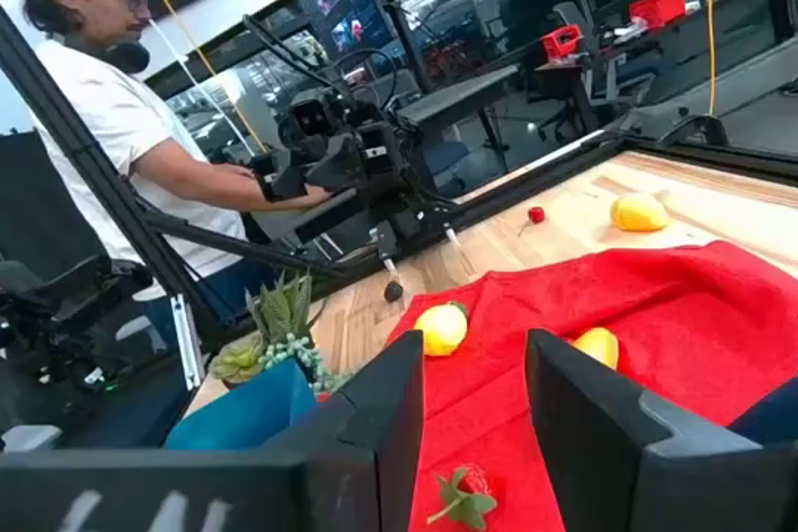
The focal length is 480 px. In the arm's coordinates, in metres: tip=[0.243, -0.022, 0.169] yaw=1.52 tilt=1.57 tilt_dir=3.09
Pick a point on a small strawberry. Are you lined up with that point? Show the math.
Small strawberry: pixel (466, 494)
Where the gripper would land if it went straight down: below the picture
Offset right in the picture ≈ -0.061 m
Offset up in the picture ≈ 0.119 m
Picture right, in the arm's axes = (cos(yaw), sin(yaw)) = (cos(1.52), sin(1.52)) = (0.051, 0.999)
Picture up, in the arm's axes = (-sin(yaw), cos(yaw)) = (-0.999, 0.051)
Move = offset right · picture right + offset up · picture up = -0.061 · (0.051, 0.999) + 0.119 · (-0.999, 0.051) = (-0.122, -0.055) m
Goal = tip + move = (0.243, -0.022) + (-0.122, -0.055) = (0.121, -0.077) m
Length of the move = √((-0.122)² + (-0.055)²) = 0.134 m
Lined up (within 0.02 m)? 0.134 ≥ 0.02, so no
